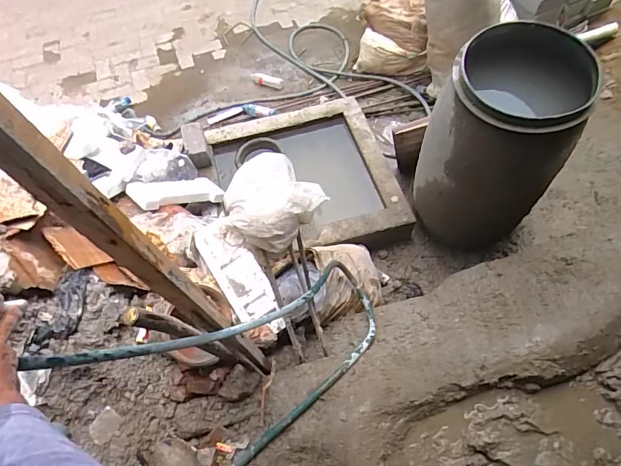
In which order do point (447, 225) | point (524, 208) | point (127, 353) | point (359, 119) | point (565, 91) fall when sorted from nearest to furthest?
point (127, 353)
point (565, 91)
point (524, 208)
point (447, 225)
point (359, 119)

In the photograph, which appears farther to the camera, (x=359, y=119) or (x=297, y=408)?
(x=359, y=119)

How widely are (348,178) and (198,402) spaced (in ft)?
3.885

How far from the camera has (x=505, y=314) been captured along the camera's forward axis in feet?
4.478

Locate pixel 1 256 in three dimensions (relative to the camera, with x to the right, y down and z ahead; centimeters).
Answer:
(-92.3, 7.0, 125.3)

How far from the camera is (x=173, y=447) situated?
1247mm

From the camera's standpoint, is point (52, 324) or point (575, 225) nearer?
point (52, 324)

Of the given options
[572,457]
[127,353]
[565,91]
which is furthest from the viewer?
[565,91]

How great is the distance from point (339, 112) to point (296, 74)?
1.971 ft

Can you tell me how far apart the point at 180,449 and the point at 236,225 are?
0.722 m

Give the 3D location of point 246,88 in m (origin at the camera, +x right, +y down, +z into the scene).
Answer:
(-0.418, -0.937, 2.726)

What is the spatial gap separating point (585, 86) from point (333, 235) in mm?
1062

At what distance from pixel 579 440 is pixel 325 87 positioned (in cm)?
218.6

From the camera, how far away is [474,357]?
1226 mm

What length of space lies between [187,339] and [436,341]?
79.7cm

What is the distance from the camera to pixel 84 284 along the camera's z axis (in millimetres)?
1311

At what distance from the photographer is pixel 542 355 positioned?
3.963ft

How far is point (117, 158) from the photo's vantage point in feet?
5.529

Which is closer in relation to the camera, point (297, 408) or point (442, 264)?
point (297, 408)

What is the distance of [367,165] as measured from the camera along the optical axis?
208.5 cm

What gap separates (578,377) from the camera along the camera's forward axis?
4.153 feet

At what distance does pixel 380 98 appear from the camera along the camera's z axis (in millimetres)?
2510

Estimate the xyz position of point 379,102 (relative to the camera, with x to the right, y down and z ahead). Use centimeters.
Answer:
(41.0, -77.4, 249.3)
